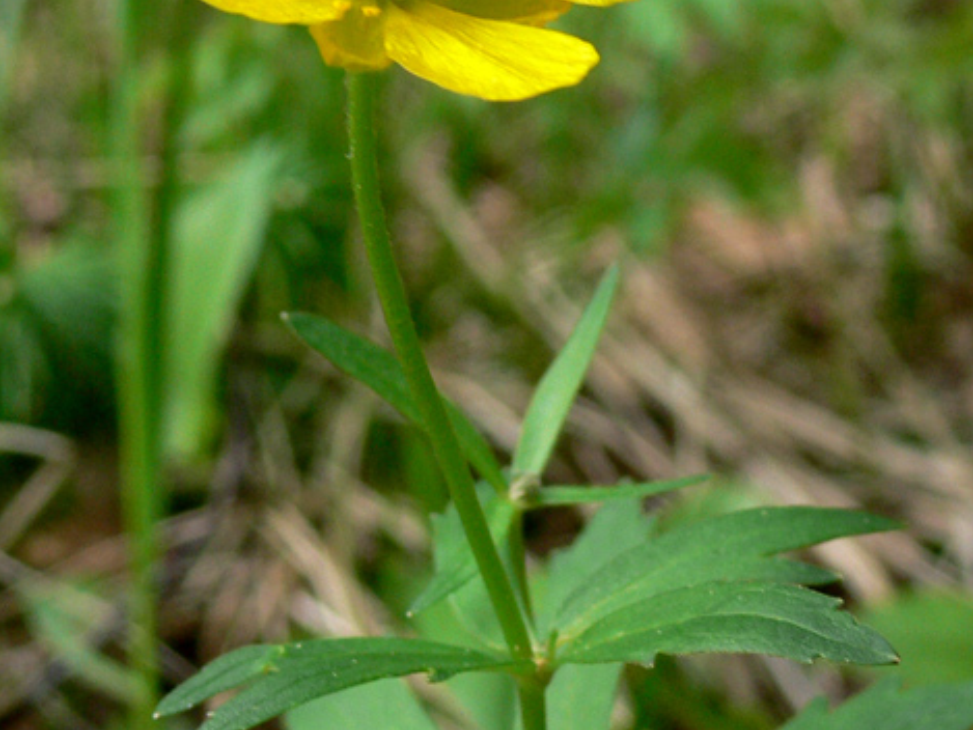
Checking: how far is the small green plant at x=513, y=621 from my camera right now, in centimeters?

Around 12.9 cm.

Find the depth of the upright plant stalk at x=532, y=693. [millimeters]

Around 132 mm.

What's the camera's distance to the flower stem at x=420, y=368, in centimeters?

Around 12.4 cm.

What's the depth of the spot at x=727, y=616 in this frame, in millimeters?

Around 122 mm.

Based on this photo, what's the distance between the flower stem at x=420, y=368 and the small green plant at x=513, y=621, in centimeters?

Around 1.8 cm.

